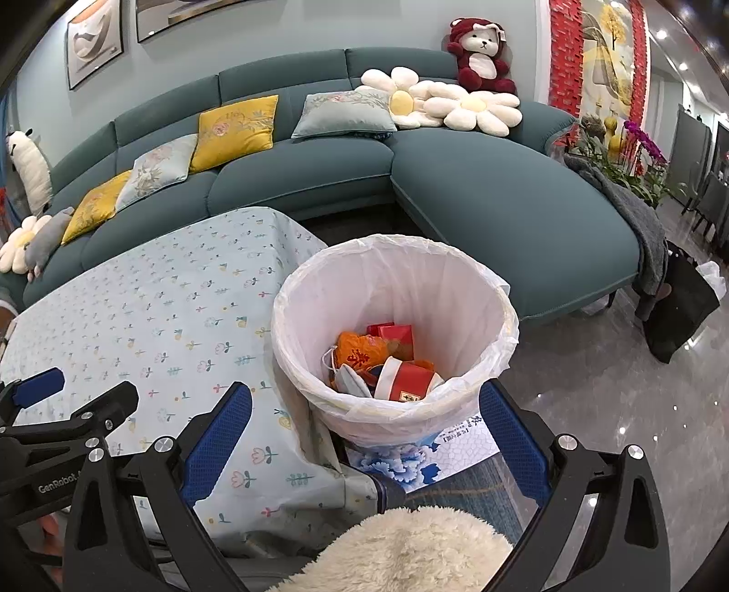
From the camera's viewpoint, the farther of the surface at (287, 373) and the surface at (259, 247) is the surface at (259, 247).
From the camera's viewpoint, the farther of the surface at (125, 265) and the surface at (251, 321) is the surface at (125, 265).
From the camera's viewpoint, the farther of the surface at (232, 492) and the surface at (140, 190) is the surface at (140, 190).
The z-distance from the camera to the surface at (495, 293) is 293 millimeters.
